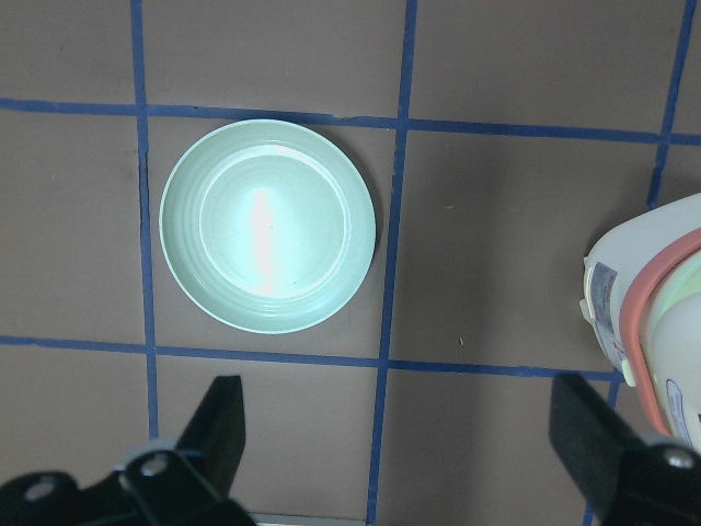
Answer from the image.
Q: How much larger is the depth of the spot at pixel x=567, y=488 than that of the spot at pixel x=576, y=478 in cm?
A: The spot at pixel x=567, y=488 is farther by 40.4 cm.
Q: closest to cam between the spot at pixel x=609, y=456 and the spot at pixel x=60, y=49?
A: The spot at pixel x=609, y=456 sits closer.
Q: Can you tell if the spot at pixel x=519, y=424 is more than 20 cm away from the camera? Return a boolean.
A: True
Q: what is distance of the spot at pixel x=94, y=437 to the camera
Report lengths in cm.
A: The depth is 53.3 cm.
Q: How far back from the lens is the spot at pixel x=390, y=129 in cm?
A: 47.2 cm or so.
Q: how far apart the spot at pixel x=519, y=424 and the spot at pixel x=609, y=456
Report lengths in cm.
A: Close to 44.3 cm.
